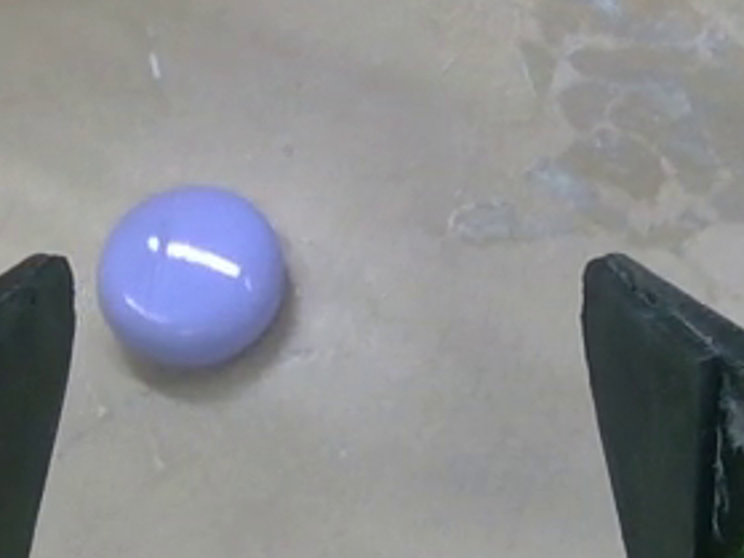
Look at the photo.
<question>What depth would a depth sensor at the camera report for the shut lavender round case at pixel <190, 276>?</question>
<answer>about 269 mm</answer>
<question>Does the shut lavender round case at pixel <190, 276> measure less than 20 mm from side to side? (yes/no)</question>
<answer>no</answer>
